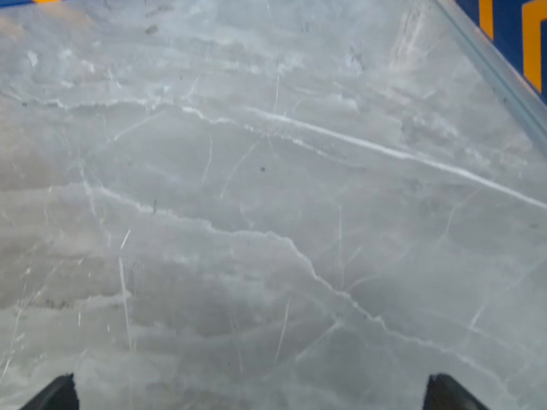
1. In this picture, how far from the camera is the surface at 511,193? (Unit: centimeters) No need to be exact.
24
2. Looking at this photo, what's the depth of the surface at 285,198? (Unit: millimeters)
233
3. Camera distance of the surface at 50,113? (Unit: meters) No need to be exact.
0.28
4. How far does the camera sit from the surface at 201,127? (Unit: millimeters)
268
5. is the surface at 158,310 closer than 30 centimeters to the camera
Yes
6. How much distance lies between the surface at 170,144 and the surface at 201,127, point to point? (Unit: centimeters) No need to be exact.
3
